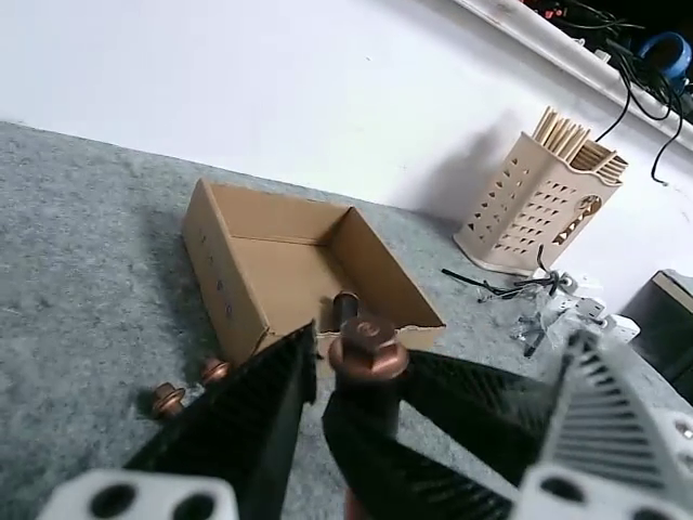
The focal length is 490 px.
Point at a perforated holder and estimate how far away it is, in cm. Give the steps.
Location: (539, 200)
Edges: (495, 270), (567, 164)
Size in pixels = √((567 − 495)² + (270 − 164)²) = 128 px
True size ≈ 16.1 cm
Distance from the camera = focal length × true size / size in pixels = 490 × 16.1 / 128 = 61.6 cm
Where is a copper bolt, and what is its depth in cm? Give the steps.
Location: (167, 405)
Edges: (154, 399), (180, 401)
Size in pixels = √((180 − 154)² + (401 − 399)²) = 26 px
True size ≈ 1.3 cm
Distance from the camera = focal length × true size / size in pixels = 490 × 1.3 / 26 = 24.5 cm
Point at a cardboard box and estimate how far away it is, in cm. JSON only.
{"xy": [273, 257], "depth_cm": 42.3}
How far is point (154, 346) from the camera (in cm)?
29.1
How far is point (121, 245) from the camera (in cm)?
35.1
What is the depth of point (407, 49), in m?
0.51
